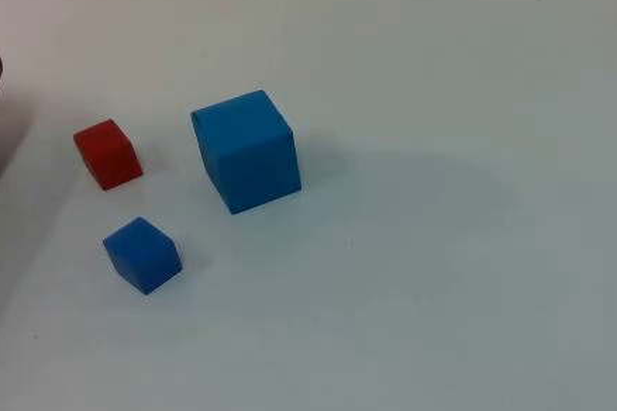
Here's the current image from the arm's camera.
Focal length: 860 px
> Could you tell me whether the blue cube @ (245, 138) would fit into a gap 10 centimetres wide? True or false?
True
